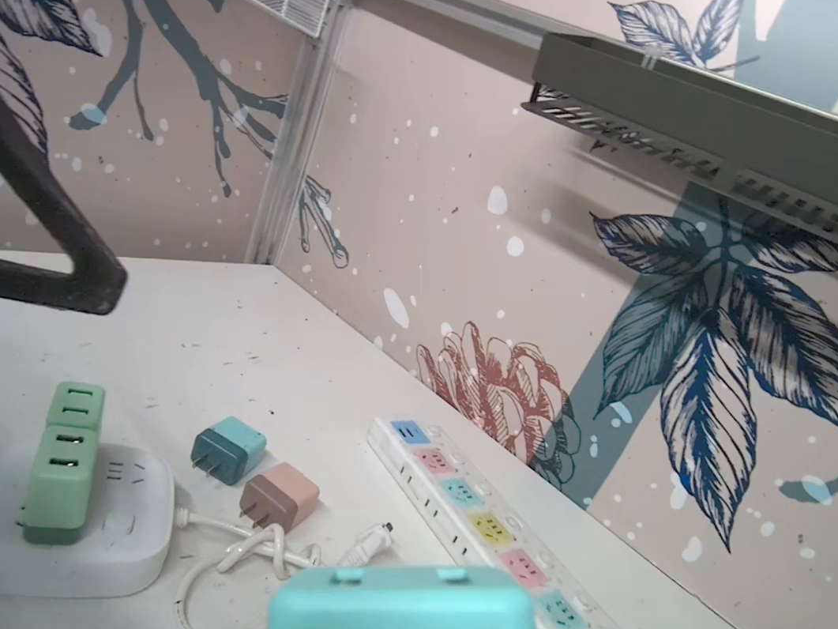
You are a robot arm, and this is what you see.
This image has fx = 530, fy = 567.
How much jaw opening does the plug at (227, 446) require? In m, please.
0.048m
depth of the plug at (227, 446)
In m, please.
0.412m
